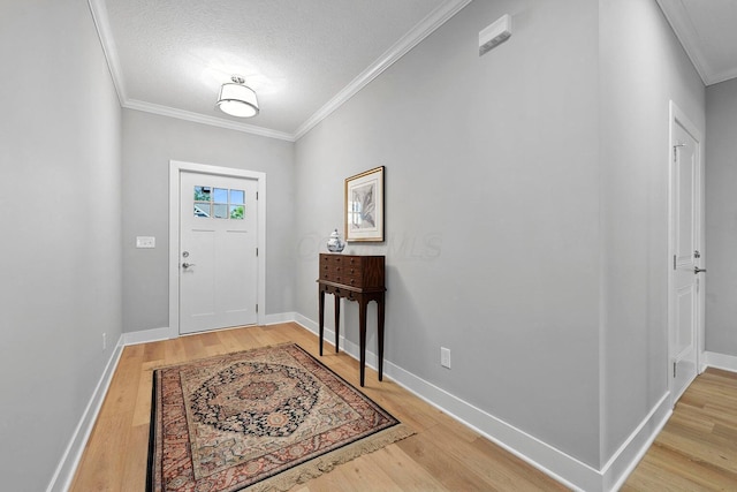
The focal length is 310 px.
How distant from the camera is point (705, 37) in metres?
2.26

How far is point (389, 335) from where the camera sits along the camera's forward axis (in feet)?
8.61

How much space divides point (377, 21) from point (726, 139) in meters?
3.23

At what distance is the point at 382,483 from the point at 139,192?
3.83m

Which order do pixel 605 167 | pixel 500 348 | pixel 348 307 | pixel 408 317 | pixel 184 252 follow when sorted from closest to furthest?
pixel 605 167 < pixel 500 348 < pixel 408 317 < pixel 348 307 < pixel 184 252

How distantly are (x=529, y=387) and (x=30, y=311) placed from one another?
2.23 meters

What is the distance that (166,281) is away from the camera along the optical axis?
12.2 feet

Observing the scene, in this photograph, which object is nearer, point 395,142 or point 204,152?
point 395,142

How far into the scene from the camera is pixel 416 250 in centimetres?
238

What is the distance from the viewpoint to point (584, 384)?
144 cm

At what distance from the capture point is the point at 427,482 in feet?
4.90

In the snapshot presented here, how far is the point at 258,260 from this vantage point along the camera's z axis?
432 cm

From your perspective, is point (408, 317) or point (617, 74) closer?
point (617, 74)

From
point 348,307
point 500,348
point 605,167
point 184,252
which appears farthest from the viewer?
point 184,252

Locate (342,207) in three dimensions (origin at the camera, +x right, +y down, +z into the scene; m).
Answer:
(-0.28, -0.41, 3.35)

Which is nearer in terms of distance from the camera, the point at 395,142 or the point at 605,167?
the point at 605,167

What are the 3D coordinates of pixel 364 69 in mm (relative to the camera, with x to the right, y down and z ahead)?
(-37, -1619, 2859)

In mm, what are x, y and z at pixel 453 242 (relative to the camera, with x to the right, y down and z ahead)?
(564, -23, 2074)

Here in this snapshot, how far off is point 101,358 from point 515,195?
3.09 m

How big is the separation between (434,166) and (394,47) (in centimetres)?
110

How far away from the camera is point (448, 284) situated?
83.1 inches

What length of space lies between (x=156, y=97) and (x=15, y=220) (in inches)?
119

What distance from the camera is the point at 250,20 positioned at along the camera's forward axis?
221 cm
